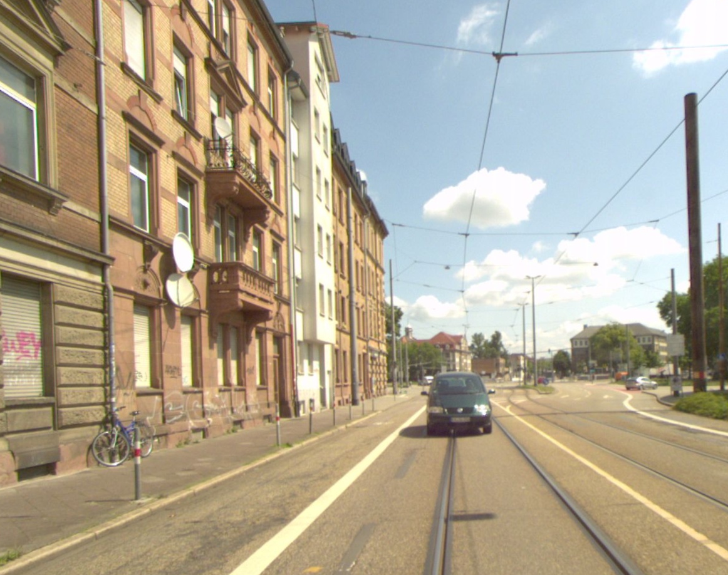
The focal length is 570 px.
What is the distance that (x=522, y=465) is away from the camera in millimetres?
9778

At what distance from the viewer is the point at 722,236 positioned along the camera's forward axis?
39391mm

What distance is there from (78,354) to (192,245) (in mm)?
5834

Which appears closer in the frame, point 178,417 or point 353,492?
point 353,492

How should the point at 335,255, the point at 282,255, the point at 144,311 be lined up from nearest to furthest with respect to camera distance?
the point at 144,311, the point at 282,255, the point at 335,255

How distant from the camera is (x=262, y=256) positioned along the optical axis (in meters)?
22.1

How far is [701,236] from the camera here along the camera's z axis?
21.4m

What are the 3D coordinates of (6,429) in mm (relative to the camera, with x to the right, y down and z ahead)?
(-5360, 2270, 9617)

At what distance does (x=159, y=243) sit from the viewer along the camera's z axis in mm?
14815

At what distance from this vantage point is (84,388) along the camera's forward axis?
11.4m

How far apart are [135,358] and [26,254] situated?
3754 millimetres

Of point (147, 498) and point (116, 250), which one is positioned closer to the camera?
point (147, 498)

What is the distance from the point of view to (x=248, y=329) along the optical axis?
64.8ft

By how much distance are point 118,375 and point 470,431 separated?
801cm

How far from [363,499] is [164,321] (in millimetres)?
8405

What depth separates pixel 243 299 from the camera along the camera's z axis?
17266 millimetres

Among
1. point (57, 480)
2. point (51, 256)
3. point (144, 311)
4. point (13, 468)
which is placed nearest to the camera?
point (13, 468)

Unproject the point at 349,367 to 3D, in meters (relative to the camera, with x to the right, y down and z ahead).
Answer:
(-0.63, 5.10, 36.04)

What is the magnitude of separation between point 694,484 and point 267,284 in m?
14.9

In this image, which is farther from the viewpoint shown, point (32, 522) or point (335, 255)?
point (335, 255)

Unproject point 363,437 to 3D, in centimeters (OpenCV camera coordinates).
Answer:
(7, 449, 1680)

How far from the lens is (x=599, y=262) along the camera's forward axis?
41.0 m

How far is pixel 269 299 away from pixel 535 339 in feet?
187
